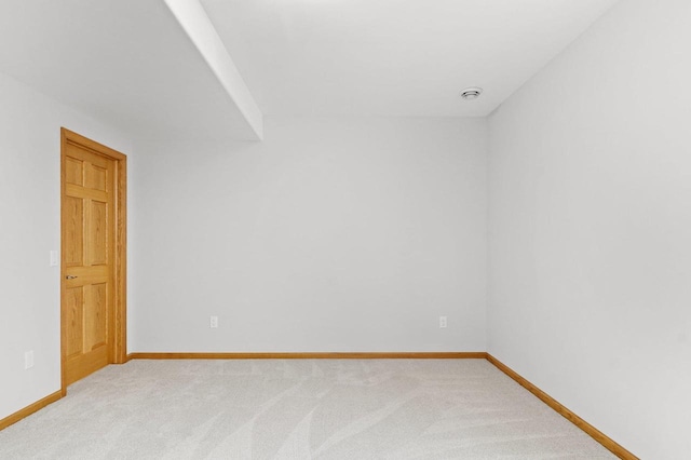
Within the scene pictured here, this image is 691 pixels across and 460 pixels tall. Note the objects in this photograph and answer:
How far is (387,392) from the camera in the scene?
3.29m

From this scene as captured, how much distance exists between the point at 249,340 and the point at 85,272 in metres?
1.60

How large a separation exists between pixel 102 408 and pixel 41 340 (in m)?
0.64

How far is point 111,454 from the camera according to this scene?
7.63ft

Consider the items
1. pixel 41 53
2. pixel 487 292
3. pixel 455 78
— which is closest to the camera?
pixel 41 53

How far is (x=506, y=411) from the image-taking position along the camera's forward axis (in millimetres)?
2902

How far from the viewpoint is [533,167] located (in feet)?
10.8

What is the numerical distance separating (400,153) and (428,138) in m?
0.33

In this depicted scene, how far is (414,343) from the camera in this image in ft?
14.2

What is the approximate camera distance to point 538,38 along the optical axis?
8.82 feet

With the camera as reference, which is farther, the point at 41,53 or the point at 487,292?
the point at 487,292

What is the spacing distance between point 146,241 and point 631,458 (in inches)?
166

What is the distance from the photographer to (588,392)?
2570mm

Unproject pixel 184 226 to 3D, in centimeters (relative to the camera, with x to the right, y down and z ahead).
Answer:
(-163, -4, 432)

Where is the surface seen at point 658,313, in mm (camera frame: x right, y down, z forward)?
(1500, 401, 2053)

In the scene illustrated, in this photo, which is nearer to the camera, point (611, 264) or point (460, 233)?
point (611, 264)

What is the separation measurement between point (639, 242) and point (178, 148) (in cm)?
394

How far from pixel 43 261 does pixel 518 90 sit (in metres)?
3.88

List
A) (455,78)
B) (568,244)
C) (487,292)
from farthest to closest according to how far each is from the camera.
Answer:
1. (487,292)
2. (455,78)
3. (568,244)

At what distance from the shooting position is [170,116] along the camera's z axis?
11.7 feet

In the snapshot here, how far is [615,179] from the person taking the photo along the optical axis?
92.5 inches

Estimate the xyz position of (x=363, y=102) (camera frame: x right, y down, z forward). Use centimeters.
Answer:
(16, -116, 389)

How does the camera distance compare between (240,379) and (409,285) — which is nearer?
(240,379)
